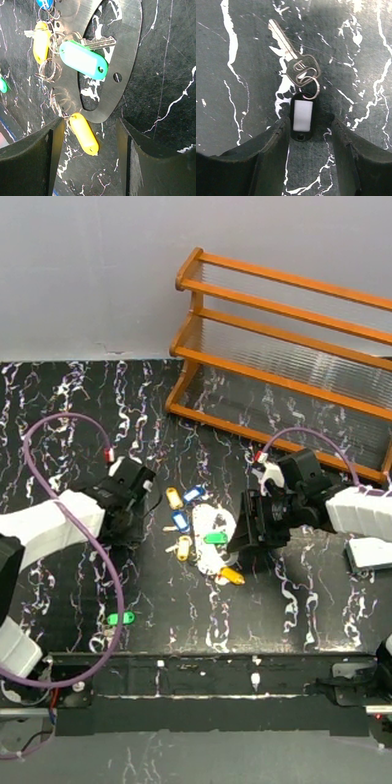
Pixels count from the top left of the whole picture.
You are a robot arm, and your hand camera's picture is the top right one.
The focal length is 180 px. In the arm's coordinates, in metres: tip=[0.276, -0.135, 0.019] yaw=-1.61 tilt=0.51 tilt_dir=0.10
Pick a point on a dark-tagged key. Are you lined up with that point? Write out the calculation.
Dark-tagged key: at (302, 114)
Where the gripper would land: (310, 119)
Offset right in the image: about -0.006 m
Offset up in the image: about 0.004 m
Image right, in the arm's axes = (cos(yaw), sin(yaw)) = (cos(-1.61), sin(-1.61)) = (-0.039, -0.999)
Image up, in the arm's axes = (-sin(yaw), cos(yaw)) = (0.999, -0.039)
Move = offset right * image right + offset up * image up = -0.006 * (-0.039, -0.999) + 0.004 * (0.999, -0.039) = (0.004, 0.006) m
Goal = tip + move = (0.276, -0.135) + (0.004, 0.006) = (0.280, -0.129) m
Distance to move = sqrt(0.004^2 + 0.006^2) = 0.007 m
Lined up (within 0.02 m)? 0.007 < 0.02, so yes
